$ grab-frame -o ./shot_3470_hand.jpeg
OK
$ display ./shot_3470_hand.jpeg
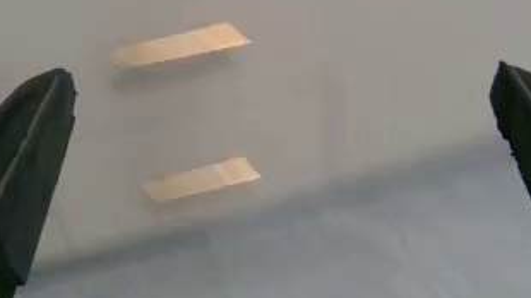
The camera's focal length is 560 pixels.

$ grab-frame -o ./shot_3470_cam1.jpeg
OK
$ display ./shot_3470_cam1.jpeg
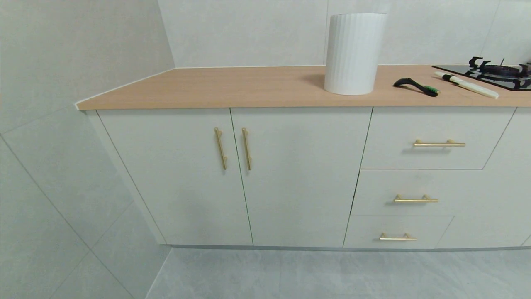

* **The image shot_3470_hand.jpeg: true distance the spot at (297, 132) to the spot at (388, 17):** 0.23m
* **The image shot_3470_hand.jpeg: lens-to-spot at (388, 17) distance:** 0.79m
